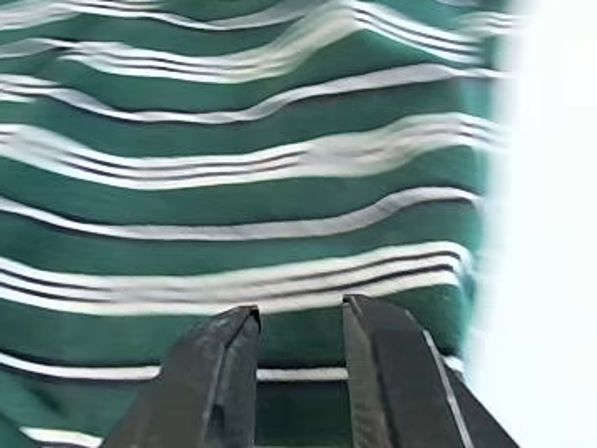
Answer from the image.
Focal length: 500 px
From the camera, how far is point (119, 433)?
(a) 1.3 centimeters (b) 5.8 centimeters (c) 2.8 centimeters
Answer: (b)
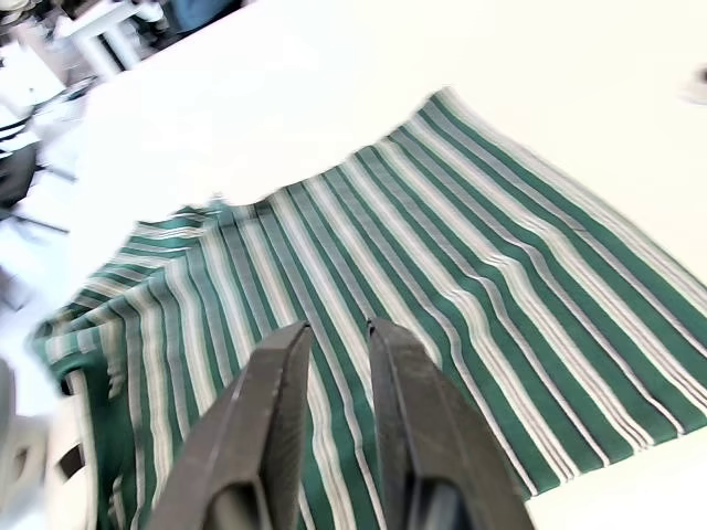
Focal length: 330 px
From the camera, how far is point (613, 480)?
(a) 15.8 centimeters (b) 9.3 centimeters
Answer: (a)
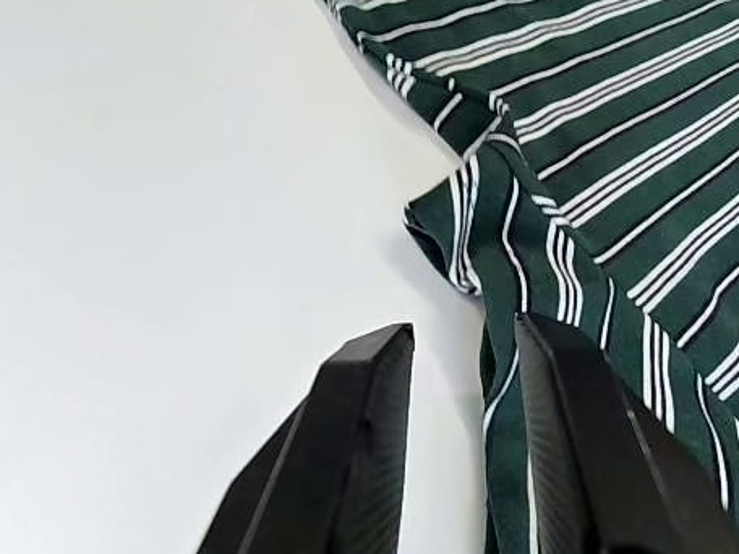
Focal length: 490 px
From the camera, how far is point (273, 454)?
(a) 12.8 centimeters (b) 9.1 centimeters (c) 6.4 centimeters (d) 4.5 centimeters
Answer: (c)
